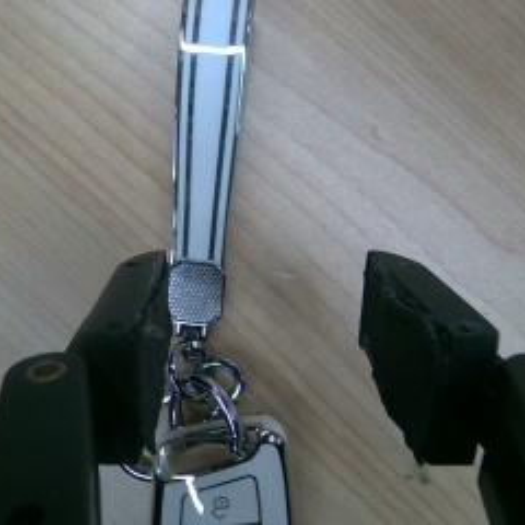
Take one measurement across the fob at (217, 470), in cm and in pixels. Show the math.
Real size ≈ 3.3 cm
Edges: (158, 470), (285, 470)
Size in the image = 285 - 158 = 127 px
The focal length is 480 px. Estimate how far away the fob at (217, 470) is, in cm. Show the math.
Distance = focal length * real size / size in the image = 480 * 3.3 / 127 = 12.5 cm
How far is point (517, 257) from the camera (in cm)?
13.5
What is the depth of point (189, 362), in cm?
13.2
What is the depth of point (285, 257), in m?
0.14
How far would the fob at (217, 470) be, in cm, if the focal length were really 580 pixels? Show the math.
Distance = focal length * real size / size in the image = 580 * 3.3 / 127 = 15.1 cm
